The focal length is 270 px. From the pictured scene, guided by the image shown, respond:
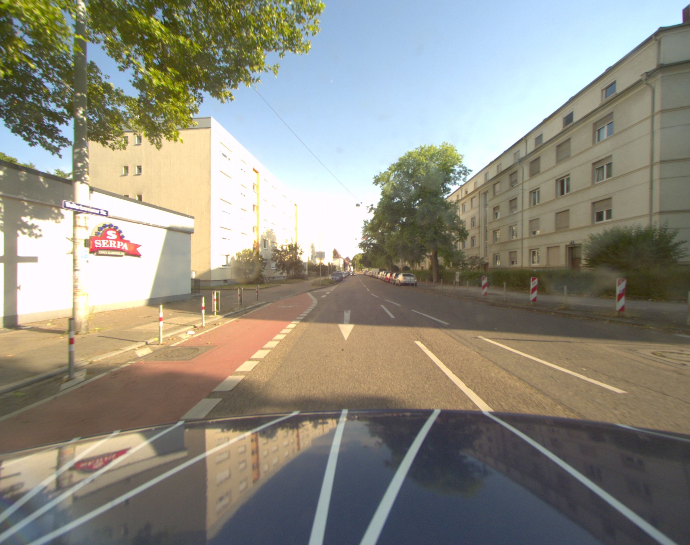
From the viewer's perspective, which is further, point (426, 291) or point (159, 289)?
point (426, 291)

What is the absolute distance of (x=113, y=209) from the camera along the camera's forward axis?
10170mm

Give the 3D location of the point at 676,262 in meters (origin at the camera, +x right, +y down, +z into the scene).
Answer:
(19.41, -0.60, 15.97)

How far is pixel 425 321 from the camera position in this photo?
9010 mm

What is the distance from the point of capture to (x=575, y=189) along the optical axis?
73.6 feet

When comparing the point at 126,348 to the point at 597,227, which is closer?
the point at 126,348

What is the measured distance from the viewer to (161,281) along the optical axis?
12.6m

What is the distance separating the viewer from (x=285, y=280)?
130 ft

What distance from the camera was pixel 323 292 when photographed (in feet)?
73.9

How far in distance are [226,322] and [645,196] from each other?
24991mm

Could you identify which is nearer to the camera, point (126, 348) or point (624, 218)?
point (126, 348)

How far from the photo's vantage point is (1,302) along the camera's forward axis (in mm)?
7237

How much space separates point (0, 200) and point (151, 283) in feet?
17.7

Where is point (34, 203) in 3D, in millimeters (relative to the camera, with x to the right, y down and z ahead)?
(-8930, -1974, 7855)

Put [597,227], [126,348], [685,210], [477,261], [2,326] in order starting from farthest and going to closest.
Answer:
[477,261] > [597,227] > [685,210] > [2,326] > [126,348]

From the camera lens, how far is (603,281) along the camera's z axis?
13979 mm

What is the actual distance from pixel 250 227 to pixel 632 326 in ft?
107

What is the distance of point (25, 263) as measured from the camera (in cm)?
773

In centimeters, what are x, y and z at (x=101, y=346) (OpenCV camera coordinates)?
(-574, 173, 643)

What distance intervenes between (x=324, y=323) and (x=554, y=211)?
26200mm

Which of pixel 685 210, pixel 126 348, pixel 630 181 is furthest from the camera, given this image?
pixel 630 181

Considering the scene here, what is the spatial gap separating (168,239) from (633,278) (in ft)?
72.4

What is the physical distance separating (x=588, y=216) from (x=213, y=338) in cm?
2701
